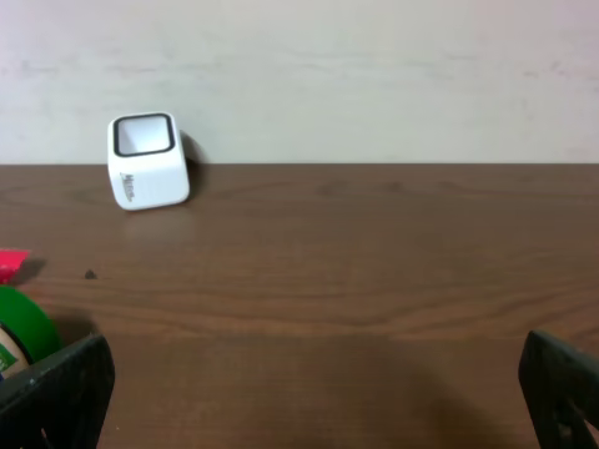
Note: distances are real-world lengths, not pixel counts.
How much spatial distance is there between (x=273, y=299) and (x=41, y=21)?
0.488 metres

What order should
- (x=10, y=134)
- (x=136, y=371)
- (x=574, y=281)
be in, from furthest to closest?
(x=10, y=134) > (x=574, y=281) > (x=136, y=371)

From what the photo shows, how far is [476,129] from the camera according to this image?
0.564 metres

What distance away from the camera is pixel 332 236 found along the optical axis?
17.18 inches

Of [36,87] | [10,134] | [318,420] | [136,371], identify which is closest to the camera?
[318,420]

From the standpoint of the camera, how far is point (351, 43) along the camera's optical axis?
51.7 cm

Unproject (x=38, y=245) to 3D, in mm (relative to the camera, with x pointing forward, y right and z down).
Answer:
(441, -281, 22)

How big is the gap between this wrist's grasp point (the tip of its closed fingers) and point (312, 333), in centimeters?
23.1

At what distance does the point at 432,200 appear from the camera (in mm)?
499

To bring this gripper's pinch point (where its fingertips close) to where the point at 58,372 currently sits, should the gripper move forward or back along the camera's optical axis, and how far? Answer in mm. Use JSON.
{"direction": "back", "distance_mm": 17}

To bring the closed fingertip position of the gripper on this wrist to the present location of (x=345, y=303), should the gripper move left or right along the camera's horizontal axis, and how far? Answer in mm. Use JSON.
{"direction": "right", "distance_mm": 37}

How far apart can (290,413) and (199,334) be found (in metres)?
0.102

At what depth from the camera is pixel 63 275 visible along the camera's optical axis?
39.4 centimetres

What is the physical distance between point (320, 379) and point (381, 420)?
0.049 meters

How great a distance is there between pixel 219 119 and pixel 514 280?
43.0cm

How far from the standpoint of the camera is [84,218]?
48.6 cm

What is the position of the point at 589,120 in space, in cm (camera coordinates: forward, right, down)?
(54.7, 40.5, -14.5)

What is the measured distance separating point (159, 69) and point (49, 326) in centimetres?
39.1

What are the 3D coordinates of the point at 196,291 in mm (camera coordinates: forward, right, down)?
(367, -92, 60)

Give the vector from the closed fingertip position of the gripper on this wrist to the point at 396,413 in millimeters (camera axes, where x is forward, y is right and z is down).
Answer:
(163, 60, 87)

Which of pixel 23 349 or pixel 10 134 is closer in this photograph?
pixel 23 349

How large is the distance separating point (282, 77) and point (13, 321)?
41.7cm

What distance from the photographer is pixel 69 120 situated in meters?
0.598

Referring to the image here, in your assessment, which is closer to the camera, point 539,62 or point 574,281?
point 574,281

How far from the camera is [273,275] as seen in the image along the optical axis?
1.262 ft

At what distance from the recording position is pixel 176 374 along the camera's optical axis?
0.290 meters

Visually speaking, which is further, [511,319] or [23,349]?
[511,319]
